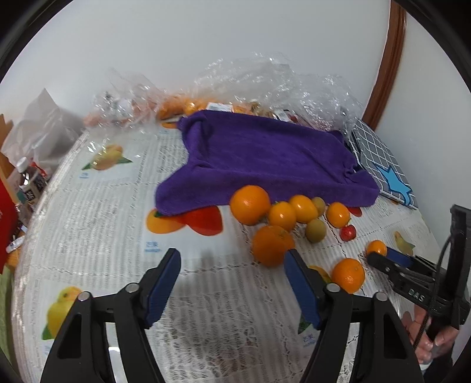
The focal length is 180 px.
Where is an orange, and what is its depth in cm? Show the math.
Position in the image: (272, 241)
Opposite edges: (258, 261), (284, 229)
Span in pixels = sqrt((284 - 258)^2 + (261 - 229)^2) = 41 px
Actual span ≈ 3.9 cm
Depth = focal length * actual span / span in pixels = 180 * 3.9 / 41 = 17.1 cm
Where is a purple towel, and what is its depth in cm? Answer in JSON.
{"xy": [234, 150], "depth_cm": 29.3}
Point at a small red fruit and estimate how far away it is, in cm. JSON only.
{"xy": [349, 232], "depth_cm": 20.0}
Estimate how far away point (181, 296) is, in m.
0.136
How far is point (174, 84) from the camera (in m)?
0.388
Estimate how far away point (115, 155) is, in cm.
24.4
